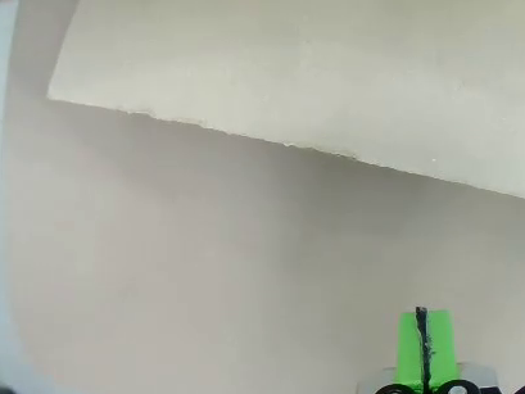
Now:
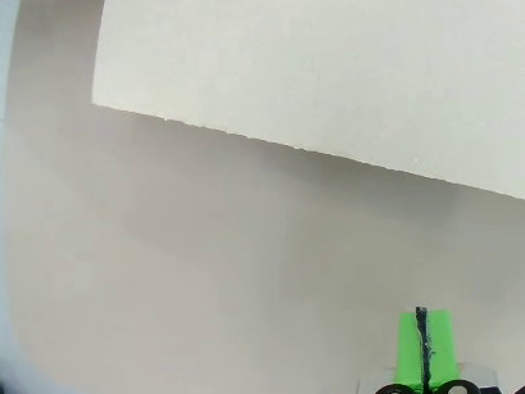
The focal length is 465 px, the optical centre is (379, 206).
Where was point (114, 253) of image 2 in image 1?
[114, 255]
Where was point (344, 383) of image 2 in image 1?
[345, 383]
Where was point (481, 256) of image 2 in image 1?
[481, 256]
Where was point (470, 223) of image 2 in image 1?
[470, 224]
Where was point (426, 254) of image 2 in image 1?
[426, 255]
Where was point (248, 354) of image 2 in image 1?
[248, 356]
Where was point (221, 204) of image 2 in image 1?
[220, 205]
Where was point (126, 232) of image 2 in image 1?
[125, 234]
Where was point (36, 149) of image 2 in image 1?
[35, 151]
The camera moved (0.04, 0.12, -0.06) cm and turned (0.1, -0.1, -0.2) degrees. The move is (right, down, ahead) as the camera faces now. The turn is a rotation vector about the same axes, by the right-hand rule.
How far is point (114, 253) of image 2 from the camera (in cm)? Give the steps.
Same point in image 1: (114, 255)
Lens distortion: too large to triangulate
Depth by eye ≈ 38.3 cm
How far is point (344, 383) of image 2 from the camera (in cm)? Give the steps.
Same point in image 1: (345, 383)
Lens distortion: too large to triangulate
Depth by eye ≈ 43.3 cm
